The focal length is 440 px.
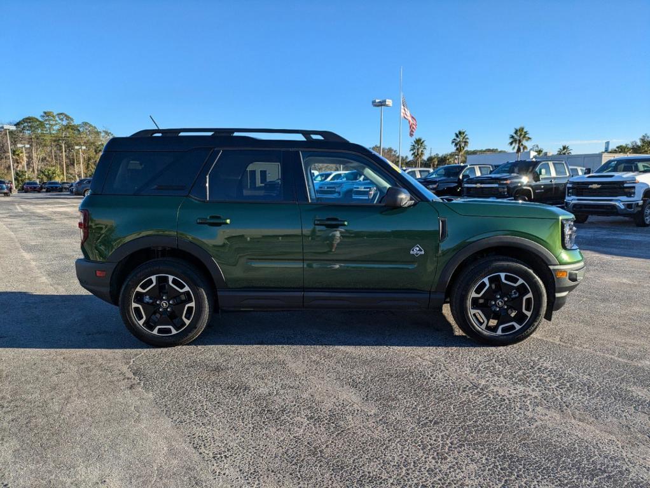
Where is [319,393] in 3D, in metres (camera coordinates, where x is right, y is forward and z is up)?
(-0.04, 3.15, -1.06)

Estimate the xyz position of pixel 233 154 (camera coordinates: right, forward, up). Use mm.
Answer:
(-822, 3973, 811)

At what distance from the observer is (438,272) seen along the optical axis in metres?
3.89

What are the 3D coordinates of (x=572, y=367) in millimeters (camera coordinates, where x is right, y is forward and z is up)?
(1986, 3545, -994)

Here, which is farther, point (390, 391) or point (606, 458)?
point (390, 391)

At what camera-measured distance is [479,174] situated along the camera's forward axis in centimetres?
1958

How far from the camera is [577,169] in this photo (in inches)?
761

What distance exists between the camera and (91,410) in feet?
9.53

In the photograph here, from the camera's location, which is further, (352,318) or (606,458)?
(352,318)

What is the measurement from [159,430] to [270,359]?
117cm

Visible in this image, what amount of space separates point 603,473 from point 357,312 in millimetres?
2958

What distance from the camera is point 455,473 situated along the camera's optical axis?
7.57ft

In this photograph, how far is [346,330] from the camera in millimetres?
4426

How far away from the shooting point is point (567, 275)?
12.9 feet

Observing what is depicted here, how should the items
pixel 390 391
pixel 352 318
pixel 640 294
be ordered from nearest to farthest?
pixel 390 391
pixel 352 318
pixel 640 294

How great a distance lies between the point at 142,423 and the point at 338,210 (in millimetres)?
2183

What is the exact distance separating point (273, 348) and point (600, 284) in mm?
4867

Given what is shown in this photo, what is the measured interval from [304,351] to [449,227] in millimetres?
1679

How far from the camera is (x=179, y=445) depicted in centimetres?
255

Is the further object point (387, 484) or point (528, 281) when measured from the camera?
point (528, 281)

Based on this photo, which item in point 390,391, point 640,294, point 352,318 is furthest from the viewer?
point 640,294

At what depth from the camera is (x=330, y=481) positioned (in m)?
2.24

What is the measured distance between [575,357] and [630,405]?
801 mm
